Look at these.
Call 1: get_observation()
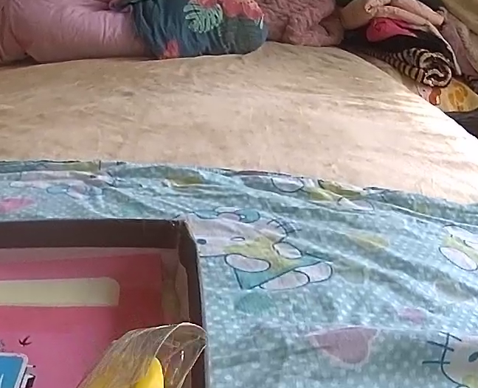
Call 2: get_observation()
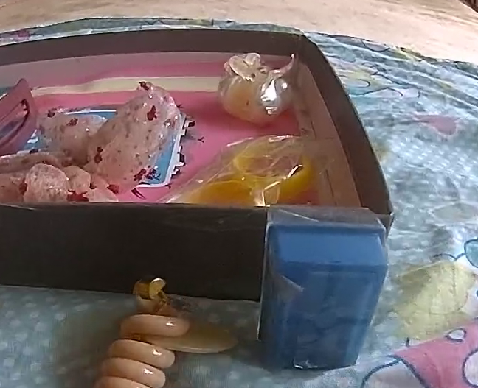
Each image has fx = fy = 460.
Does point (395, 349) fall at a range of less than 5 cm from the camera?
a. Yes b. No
b. No
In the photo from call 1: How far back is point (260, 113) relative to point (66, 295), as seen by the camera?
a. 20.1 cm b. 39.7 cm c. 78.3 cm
b. 39.7 cm
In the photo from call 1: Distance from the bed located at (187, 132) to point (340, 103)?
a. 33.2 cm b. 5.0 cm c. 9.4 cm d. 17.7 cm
a. 33.2 cm
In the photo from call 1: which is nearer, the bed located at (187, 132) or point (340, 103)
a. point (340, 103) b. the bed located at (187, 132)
b. the bed located at (187, 132)
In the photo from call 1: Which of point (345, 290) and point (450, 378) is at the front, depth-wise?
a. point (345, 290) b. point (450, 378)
b. point (450, 378)
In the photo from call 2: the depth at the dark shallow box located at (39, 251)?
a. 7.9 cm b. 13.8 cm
b. 13.8 cm
